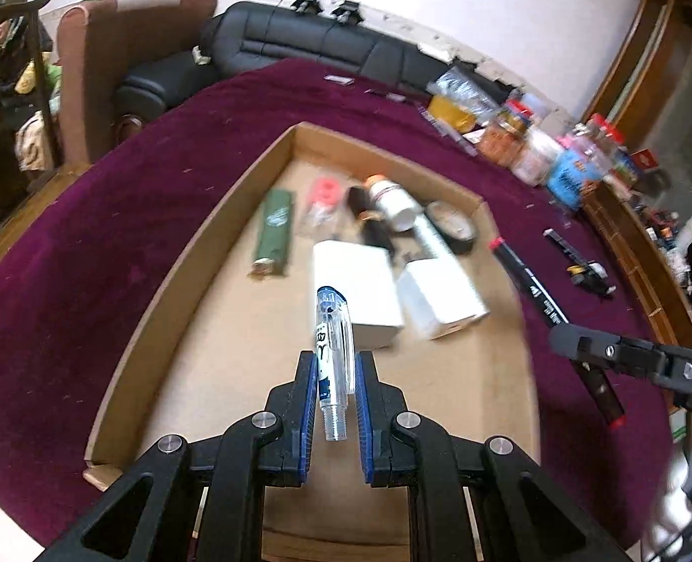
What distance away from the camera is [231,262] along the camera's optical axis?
0.572 ft

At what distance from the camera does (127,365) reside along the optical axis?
9.0cm

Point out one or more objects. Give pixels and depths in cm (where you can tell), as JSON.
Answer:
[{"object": "utility knife", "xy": [581, 266], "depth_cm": 35.9}, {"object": "black sofa", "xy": [311, 41], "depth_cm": 110.0}, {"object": "tape roll", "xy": [454, 226]}, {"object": "black marker", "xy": [529, 281], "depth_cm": 15.9}, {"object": "green lighter", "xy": [274, 233], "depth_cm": 18.5}, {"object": "purple cloth", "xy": [80, 256], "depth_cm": 13.2}]

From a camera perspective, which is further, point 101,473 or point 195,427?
point 195,427

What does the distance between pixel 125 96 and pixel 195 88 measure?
1.020 ft

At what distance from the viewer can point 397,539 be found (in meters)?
0.106

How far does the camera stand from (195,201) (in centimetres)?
19.4

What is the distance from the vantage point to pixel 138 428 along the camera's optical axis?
9.8 centimetres

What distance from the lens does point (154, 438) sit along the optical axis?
0.333 ft

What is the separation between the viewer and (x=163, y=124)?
0.239 meters

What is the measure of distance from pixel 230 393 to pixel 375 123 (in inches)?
16.03

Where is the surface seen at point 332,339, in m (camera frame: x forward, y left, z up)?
(0.120, 0.005, -0.023)

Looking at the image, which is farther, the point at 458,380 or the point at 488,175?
the point at 488,175

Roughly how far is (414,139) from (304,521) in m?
0.459

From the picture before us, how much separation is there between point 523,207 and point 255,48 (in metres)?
1.393

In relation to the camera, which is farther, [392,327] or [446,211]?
[446,211]

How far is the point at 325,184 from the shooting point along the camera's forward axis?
24.0 centimetres

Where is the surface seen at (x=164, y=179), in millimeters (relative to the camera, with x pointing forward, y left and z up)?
(195, 137, 78)
